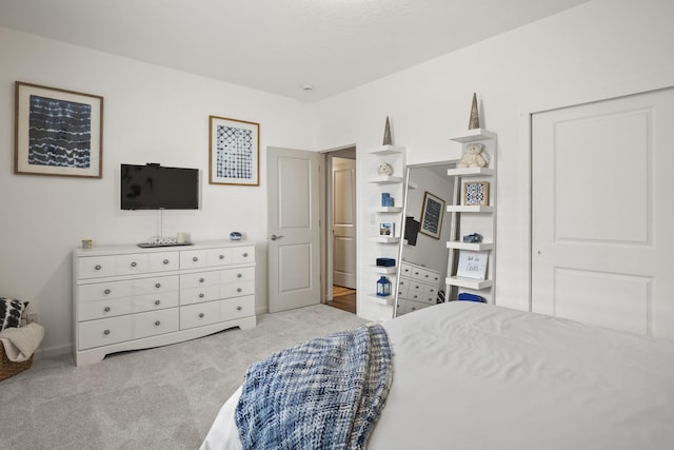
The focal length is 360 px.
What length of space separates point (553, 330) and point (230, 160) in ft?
11.8

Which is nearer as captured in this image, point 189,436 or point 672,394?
point 672,394

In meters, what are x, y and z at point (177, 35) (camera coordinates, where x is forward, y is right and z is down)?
(3.05, -1.34, -1.59)

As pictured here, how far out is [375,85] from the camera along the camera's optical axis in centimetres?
408

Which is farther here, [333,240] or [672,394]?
[333,240]

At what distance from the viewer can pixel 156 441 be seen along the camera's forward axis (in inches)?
75.8

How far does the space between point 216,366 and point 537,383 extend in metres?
2.46

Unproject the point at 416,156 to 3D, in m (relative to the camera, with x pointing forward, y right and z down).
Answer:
(3.70, 0.81, -0.70)

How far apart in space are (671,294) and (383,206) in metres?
2.35

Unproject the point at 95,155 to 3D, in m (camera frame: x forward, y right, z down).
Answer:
(3.35, -2.23, -0.64)

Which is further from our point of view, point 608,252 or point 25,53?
point 25,53

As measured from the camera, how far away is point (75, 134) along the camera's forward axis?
10.7 feet

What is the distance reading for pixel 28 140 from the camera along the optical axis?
3043 millimetres

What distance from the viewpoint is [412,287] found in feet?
12.1

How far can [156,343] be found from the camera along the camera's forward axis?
3.27m

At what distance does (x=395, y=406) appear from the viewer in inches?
39.9

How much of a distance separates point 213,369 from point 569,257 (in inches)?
111

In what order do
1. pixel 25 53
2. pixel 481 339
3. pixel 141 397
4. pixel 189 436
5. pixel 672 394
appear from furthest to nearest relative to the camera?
1. pixel 25 53
2. pixel 141 397
3. pixel 189 436
4. pixel 481 339
5. pixel 672 394

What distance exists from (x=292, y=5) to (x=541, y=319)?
2580 mm

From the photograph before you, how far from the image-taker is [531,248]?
2.86m

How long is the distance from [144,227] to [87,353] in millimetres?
1235

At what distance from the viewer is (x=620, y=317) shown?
2432mm

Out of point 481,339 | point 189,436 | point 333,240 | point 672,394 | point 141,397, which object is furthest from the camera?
point 333,240
